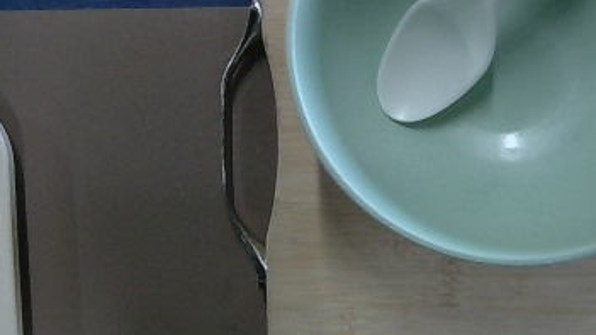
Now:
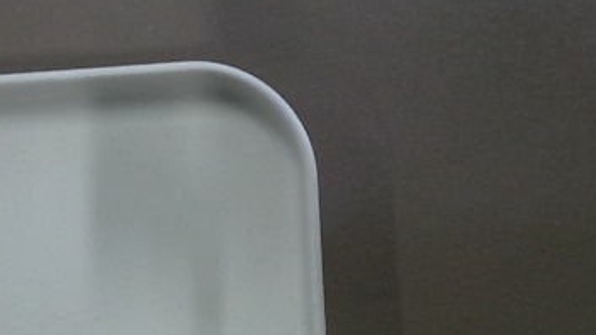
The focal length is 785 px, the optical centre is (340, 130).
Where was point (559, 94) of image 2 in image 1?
[183, 105]
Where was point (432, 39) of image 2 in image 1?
[99, 66]
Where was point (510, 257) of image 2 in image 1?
[148, 216]
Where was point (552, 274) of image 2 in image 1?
[175, 228]
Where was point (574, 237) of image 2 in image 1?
[190, 203]
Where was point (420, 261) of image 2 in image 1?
[89, 218]
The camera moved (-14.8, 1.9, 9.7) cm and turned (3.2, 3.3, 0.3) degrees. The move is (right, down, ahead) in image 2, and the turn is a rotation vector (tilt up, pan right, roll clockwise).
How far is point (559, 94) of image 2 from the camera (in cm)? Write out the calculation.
In image 1: (183, 105)
Lens distortion: small
Corrected for the turn = (183, 105) rotated by (-3.2, -3.3, -0.3) degrees = (135, 150)
Disparity in x = 135 - 559 = -424 px
Pixels from centre = 135 - 340 = -205 px
Depth = (focal length * move right - pixels from centre * move ahead) / disparity = (785 * (-14.8) - (-205) * 9.7) / (-424) = (-11618 - (-1988.5)) / (-424) = -9629.5 / (-424) = 22.7 cm
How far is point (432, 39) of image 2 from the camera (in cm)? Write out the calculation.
In image 1: (99, 66)
Lens distortion: small
Corrected for the turn = (99, 66) rotated by (-3.2, -3.3, -0.3) degrees = (49, 111)
Disparity in x = 49 - 432 = -383 px
Pixels from centre = 49 - 340 = -291 px
Depth = (focal length * move right - pixels from centre * move ahead) / disparity = (785 * (-14.8) - (-291) * 9.7) / (-383) = (-11618 - (-2822.7)) / (-383) = -8795.3 / (-383) = 23.0 cm
